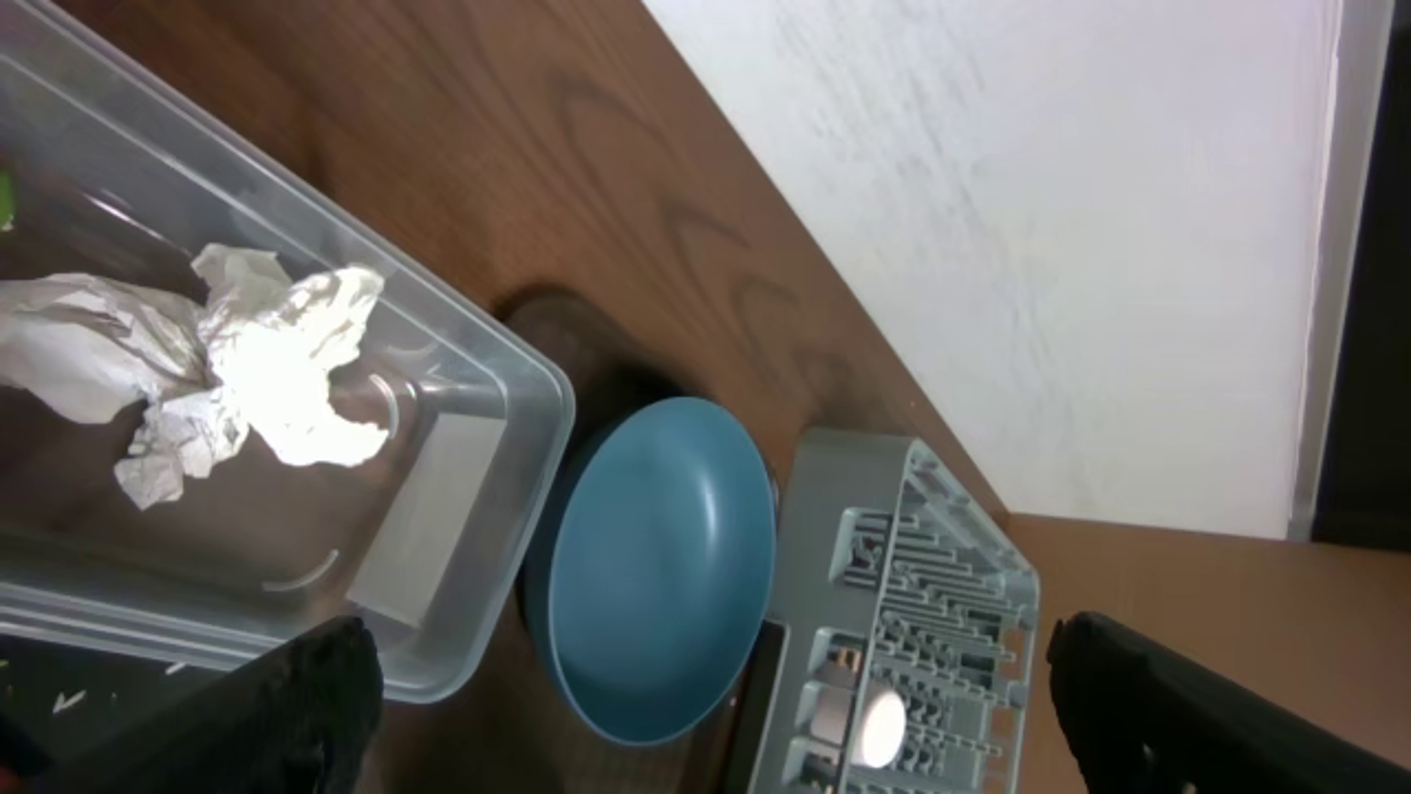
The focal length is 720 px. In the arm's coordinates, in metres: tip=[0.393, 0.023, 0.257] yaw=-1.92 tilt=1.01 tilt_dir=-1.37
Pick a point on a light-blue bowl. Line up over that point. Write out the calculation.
Light-blue bowl: at (649, 570)
Going straight down, the gripper lands at: (112, 488)
Offset right in the image ≈ 0.281 m
Offset up in the image ≈ -0.079 m
Image right, in the arm's axes = (cos(yaw), sin(yaw)) = (cos(-1.92), sin(-1.92)) = (-0.342, -0.940)
Image up, in the arm's axes = (-sin(yaw), cos(yaw)) = (0.940, -0.342)
Move = offset right * image right + offset up * image up = 0.281 * (-0.342, -0.940) + (-0.079) * (0.940, -0.342) = (-0.170, -0.237) m
Goal = tip + move = (0.393, 0.023) + (-0.170, -0.237) = (0.223, -0.214) m
Length of the move = sqrt((-0.170)^2 + (-0.237)^2) = 0.292 m
Lined up to begin with (within 0.02 m)? 0.292 >= 0.02, so no
